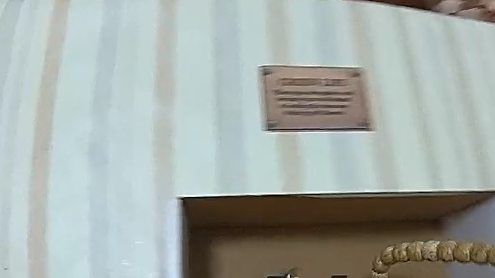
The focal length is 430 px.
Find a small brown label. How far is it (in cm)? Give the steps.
Pixel: (303, 96)
Endpoints: (263, 98), (367, 98)
Size in the image = 367 − 263 = 104 px
Real size ≈ 7.4 cm
Distance = focal length × real size ÷ size in the image = 430 × 7.4 ÷ 104 = 30.6 cm
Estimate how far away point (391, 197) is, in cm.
20.9
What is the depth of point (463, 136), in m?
0.313
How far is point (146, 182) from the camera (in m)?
0.253
